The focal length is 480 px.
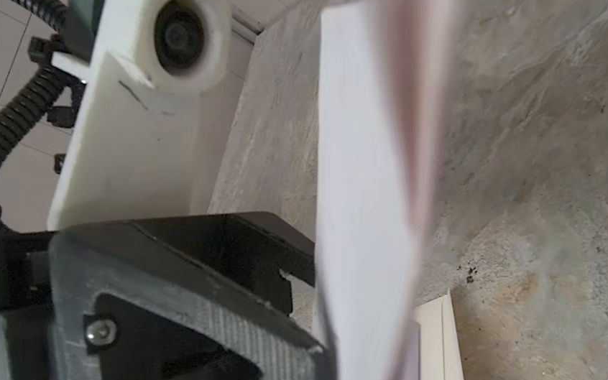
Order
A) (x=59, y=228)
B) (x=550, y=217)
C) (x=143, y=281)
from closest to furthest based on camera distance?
(x=143, y=281)
(x=59, y=228)
(x=550, y=217)

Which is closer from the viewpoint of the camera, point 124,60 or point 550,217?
point 124,60

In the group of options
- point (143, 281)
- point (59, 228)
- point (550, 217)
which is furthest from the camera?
point (550, 217)

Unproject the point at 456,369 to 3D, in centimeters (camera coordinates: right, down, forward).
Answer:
(10.6, 11.8, 31.6)

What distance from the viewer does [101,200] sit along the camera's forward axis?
14.5cm

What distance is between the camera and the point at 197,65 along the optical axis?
0.160 metres

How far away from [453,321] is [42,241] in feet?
0.898

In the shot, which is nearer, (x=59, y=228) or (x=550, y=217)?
(x=59, y=228)

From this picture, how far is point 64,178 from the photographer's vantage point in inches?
5.48

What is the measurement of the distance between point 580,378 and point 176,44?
25.9cm

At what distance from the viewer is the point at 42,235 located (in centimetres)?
14.4

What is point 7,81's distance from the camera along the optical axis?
28.72 inches

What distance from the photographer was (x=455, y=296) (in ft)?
1.120

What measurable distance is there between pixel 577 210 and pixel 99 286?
28.1cm

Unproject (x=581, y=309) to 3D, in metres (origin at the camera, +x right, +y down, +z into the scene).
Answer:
(0.164, 0.067, 0.267)

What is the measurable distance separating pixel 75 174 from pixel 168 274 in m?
0.044

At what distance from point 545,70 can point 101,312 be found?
0.343 meters

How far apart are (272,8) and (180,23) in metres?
0.732

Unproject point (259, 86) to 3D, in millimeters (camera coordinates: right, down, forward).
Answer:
(-68, -145, 794)

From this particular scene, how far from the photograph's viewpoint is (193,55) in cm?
16.0

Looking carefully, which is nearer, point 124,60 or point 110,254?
point 110,254

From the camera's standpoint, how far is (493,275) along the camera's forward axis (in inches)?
12.71

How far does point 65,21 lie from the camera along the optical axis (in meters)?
0.159
